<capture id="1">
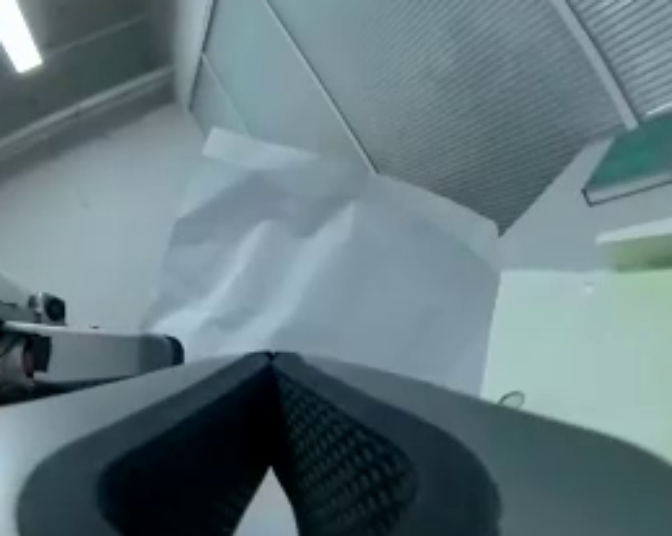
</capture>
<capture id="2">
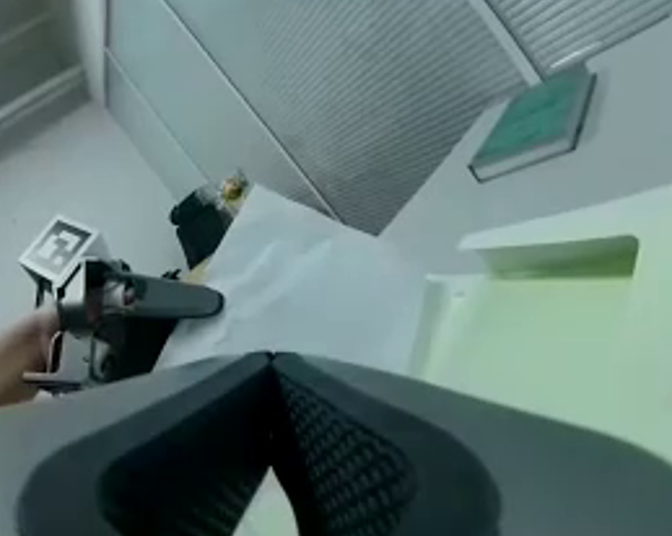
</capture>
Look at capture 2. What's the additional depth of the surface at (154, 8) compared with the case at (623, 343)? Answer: 134 cm
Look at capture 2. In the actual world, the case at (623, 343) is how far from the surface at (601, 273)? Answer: 13 cm
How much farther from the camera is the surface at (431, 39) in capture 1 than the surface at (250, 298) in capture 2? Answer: 78 cm
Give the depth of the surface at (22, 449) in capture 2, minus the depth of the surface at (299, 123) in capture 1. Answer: -204 cm
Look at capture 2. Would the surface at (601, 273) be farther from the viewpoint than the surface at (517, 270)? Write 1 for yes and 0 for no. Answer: 0
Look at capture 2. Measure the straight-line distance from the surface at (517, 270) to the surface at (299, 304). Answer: 21 cm
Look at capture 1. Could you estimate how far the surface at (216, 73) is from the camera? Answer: 260 cm
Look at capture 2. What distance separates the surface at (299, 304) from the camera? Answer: 37 cm
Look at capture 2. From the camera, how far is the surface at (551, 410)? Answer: 25 cm
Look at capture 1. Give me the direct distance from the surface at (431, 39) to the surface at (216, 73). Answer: 204 cm
